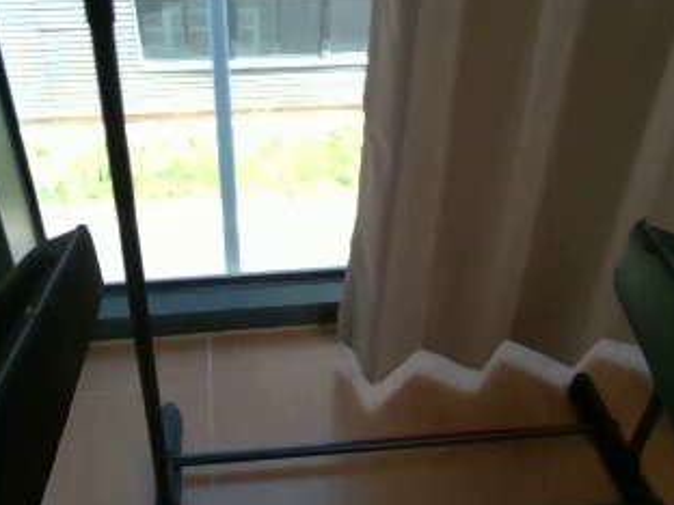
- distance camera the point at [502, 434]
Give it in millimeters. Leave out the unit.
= 1246
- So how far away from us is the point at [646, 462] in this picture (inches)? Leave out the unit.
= 48.5
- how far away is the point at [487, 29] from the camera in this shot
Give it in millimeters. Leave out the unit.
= 997
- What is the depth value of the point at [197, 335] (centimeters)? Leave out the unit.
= 142.8
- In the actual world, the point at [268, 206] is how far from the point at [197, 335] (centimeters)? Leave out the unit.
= 30.2
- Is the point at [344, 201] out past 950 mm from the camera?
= Yes
